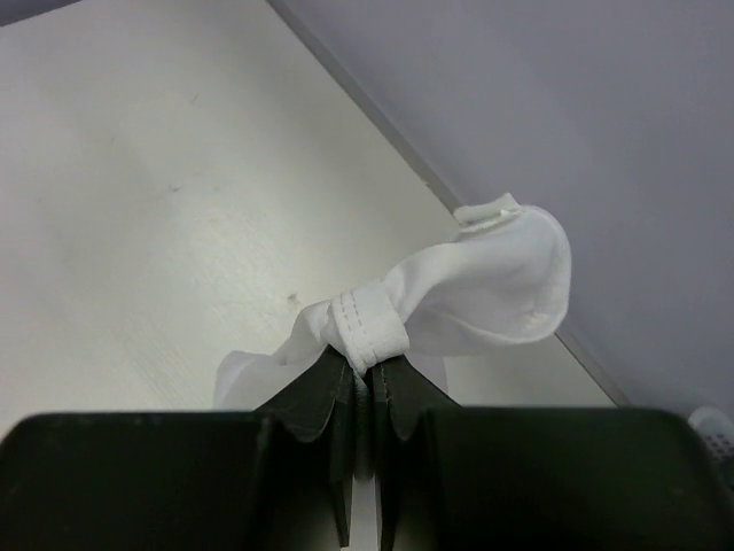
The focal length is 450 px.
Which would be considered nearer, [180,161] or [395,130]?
[180,161]

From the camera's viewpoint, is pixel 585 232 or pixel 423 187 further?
pixel 423 187

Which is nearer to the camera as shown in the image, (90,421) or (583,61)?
(90,421)

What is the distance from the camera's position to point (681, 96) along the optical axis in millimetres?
386

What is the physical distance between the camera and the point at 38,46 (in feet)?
1.784

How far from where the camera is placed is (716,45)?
351 millimetres

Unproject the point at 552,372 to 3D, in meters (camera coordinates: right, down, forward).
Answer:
(0.258, 0.135, 0.613)

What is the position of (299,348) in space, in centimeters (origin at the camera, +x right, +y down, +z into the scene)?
(-1.8, 2.1, 13.0)

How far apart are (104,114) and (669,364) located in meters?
0.759

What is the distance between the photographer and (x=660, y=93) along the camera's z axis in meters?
0.397

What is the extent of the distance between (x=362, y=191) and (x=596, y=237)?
0.297 metres

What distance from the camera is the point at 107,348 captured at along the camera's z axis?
0.467 meters

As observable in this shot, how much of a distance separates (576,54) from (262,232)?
0.386 metres

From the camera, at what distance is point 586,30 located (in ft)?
1.348

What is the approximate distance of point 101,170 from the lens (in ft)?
1.708

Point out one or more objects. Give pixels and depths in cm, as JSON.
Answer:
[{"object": "white t-shirt", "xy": [482, 288], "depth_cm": 13.4}]

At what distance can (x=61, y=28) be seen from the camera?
56.0 centimetres

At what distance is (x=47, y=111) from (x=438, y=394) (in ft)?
2.024
